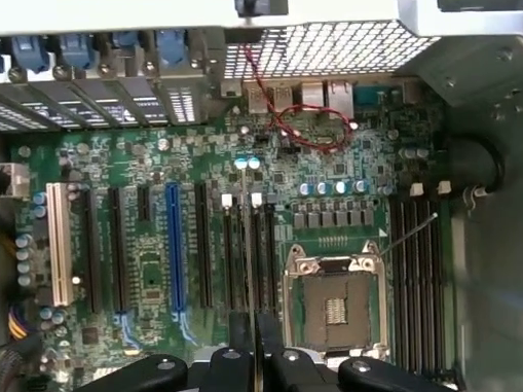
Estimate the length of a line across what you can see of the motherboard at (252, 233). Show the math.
Real size: about 31.7 cm
Endpoints: (18, 258), (447, 214)
Size in pixels = sqrt((447 - 18)^2 + (258 - 214)^2) = 431 px
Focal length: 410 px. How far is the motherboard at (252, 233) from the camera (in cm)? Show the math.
Distance = focal length * real size / size in pixels = 410 * 31.7 / 431 = 30.2 cm
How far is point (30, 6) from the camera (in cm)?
14.2
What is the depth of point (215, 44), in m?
0.196
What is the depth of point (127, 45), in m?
0.178
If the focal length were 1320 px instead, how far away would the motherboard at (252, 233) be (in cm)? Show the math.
Distance = focal length * real size / size in pixels = 1320 * 31.7 / 431 = 97.1 cm
